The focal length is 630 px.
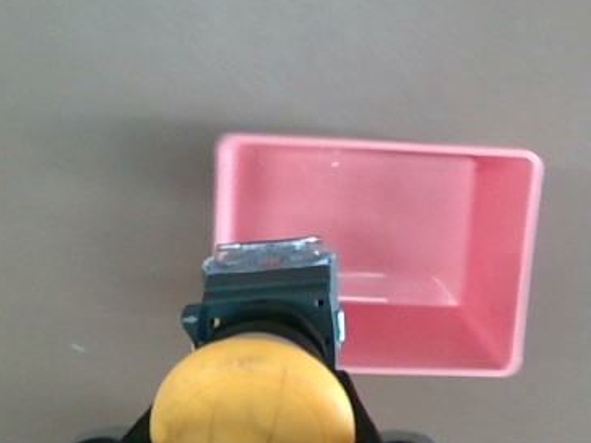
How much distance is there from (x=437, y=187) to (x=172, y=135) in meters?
0.15

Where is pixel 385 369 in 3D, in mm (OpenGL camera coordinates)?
(43, -70, -303)

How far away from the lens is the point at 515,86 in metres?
0.34

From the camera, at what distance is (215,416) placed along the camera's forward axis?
119mm

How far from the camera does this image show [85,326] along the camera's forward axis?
366 mm

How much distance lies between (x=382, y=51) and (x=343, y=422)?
9.96 inches

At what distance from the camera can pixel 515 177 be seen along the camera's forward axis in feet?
0.98

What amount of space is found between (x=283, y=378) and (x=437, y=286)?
10.27 inches

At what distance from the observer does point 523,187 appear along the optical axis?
29.1 cm

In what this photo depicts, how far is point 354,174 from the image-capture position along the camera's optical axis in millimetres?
347

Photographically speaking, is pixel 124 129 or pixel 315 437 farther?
pixel 124 129

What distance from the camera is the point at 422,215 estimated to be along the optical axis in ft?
1.16

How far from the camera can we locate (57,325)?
366mm

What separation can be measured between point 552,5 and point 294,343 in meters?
0.28

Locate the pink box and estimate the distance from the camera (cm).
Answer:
[435,257], 36.0 cm

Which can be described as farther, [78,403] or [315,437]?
[78,403]

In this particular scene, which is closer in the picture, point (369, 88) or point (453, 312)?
point (369, 88)

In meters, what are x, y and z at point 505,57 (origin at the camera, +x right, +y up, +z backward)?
(0.116, 0.090, -0.337)

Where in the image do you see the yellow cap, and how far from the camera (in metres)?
[252,430], 0.119 metres
